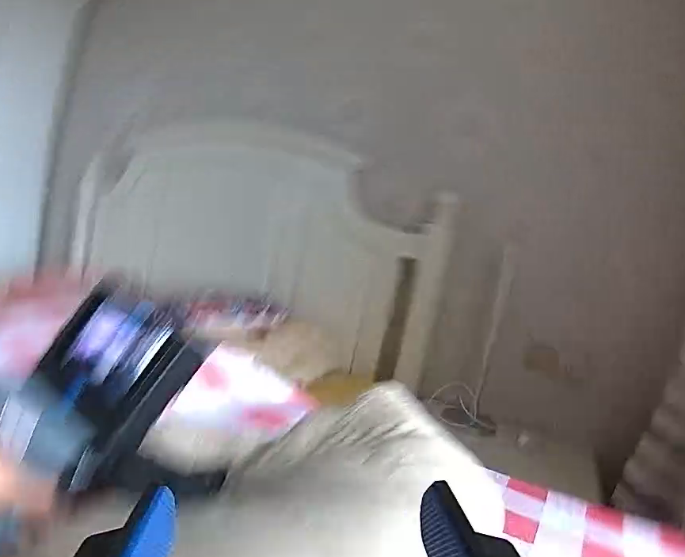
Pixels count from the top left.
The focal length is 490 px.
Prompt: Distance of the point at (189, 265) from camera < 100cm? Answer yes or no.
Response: No

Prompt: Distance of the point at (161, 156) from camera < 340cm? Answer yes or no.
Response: Yes

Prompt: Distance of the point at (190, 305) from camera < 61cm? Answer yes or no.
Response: No

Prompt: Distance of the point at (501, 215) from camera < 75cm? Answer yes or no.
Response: No

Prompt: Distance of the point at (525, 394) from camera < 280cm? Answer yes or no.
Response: Yes

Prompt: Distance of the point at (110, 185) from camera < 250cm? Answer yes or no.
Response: Yes

